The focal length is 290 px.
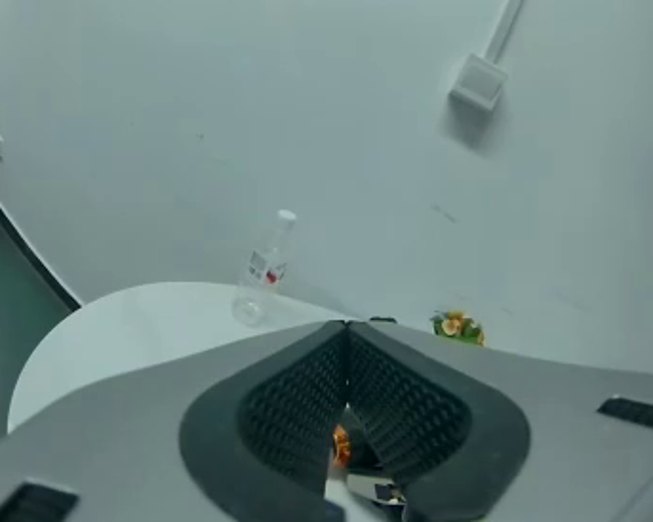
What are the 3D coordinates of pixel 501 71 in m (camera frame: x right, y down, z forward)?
(0.325, -0.334, 0.390)

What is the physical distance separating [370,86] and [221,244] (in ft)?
1.702

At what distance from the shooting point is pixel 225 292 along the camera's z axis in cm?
60.9

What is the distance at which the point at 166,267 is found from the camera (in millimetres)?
802

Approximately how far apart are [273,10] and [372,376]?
2.236 feet

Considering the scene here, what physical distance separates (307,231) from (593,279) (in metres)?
0.715

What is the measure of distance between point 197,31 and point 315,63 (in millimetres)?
320

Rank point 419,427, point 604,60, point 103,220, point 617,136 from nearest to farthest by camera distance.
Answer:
1. point 419,427
2. point 604,60
3. point 617,136
4. point 103,220

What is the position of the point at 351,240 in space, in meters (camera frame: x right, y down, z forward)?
(0.054, -0.043, 0.640)

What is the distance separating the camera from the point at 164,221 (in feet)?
2.429

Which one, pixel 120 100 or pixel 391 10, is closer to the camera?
pixel 391 10

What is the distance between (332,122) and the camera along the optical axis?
53.9 cm

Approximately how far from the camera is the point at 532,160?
483mm

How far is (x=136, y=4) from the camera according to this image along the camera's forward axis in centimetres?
50.7

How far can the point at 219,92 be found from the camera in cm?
56.1

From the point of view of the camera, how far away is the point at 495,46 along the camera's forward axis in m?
0.398

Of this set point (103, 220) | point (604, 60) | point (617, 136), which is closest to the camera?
point (604, 60)

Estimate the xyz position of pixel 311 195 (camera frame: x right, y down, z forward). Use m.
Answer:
(-0.035, -0.141, 0.615)

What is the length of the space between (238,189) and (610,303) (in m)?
0.998

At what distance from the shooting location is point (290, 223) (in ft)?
1.564

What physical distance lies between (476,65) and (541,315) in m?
0.612

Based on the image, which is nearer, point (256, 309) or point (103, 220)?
point (256, 309)
